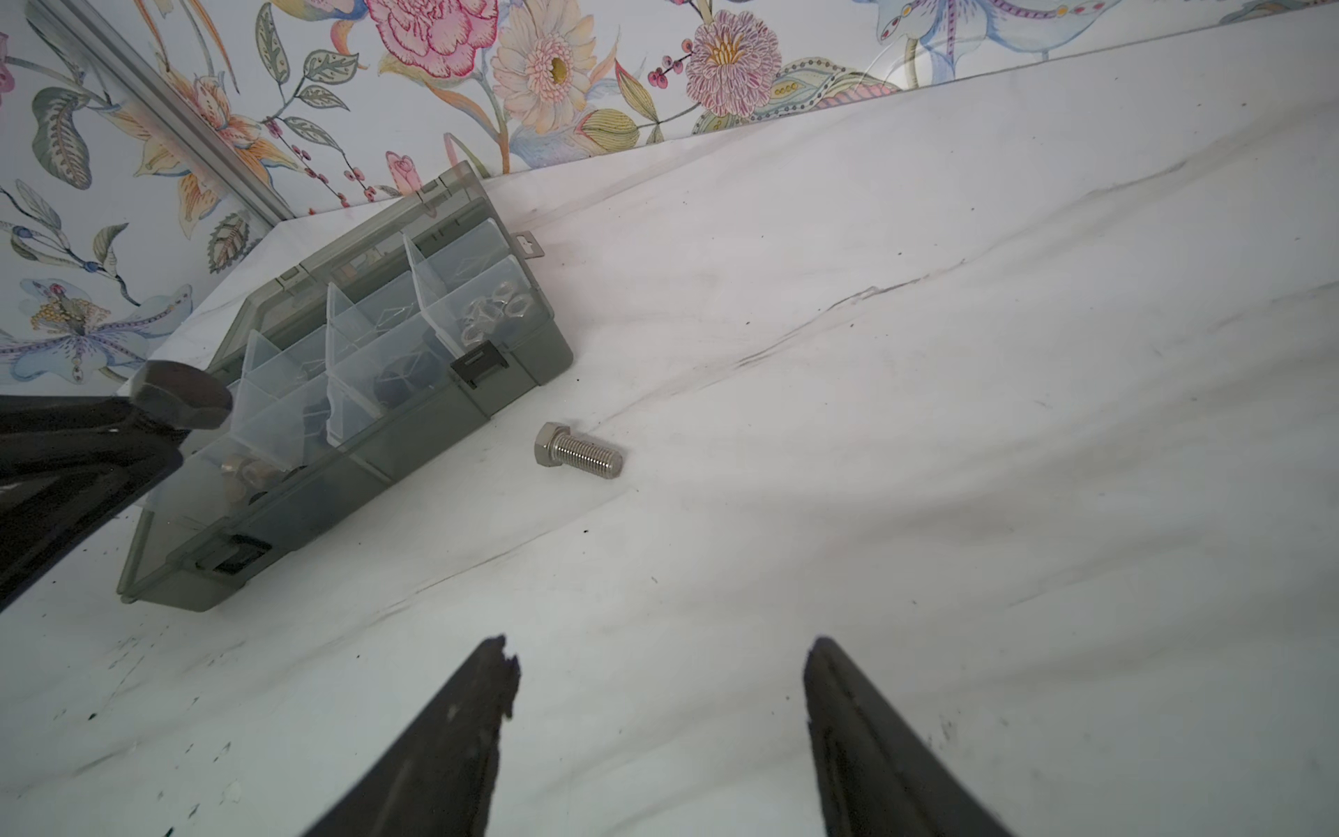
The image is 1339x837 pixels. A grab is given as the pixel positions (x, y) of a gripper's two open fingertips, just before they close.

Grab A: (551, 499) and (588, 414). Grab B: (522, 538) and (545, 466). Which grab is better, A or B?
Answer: A

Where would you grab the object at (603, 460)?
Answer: [[549, 511], [600, 407]]

